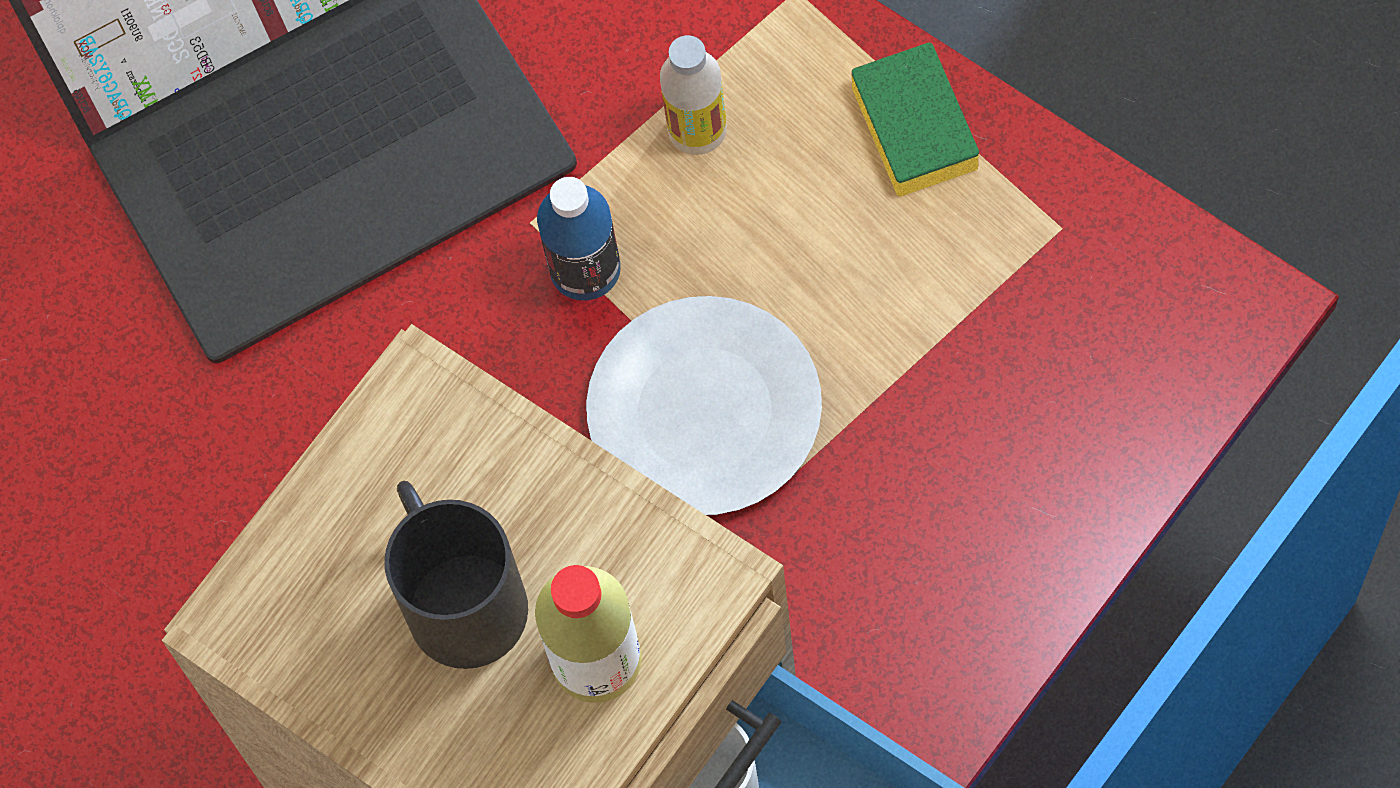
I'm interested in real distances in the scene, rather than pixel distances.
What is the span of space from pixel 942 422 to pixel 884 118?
26.9 cm

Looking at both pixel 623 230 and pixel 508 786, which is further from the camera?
pixel 623 230

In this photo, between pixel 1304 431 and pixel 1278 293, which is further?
pixel 1304 431

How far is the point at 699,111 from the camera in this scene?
9.010 feet

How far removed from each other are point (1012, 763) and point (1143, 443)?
660 millimetres

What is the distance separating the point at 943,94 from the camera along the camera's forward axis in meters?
2.791

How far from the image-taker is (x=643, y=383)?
274.0 centimetres

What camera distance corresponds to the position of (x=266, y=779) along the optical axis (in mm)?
2456

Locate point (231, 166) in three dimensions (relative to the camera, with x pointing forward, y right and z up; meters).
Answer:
(2.829, -0.401, 0.195)

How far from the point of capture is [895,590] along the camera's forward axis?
266.4cm

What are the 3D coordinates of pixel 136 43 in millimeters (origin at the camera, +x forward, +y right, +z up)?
(2799, -477, 297)

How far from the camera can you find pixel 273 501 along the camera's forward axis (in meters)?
2.203

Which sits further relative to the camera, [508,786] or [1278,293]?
[1278,293]

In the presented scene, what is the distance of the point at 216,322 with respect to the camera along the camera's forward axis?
2776 mm

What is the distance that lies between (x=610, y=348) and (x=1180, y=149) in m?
0.991

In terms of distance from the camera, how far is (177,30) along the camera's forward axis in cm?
281.0

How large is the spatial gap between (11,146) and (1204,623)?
1124 millimetres
